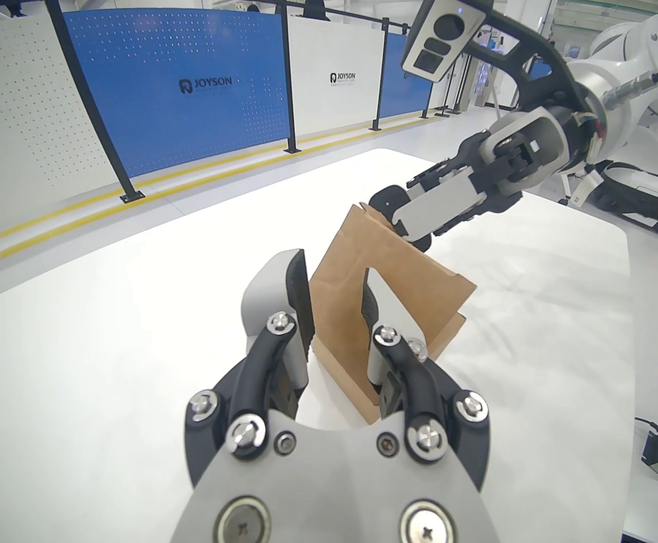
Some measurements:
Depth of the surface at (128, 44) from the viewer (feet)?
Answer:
4.3
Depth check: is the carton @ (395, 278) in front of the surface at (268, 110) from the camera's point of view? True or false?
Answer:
True.
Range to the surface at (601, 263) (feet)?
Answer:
1.1
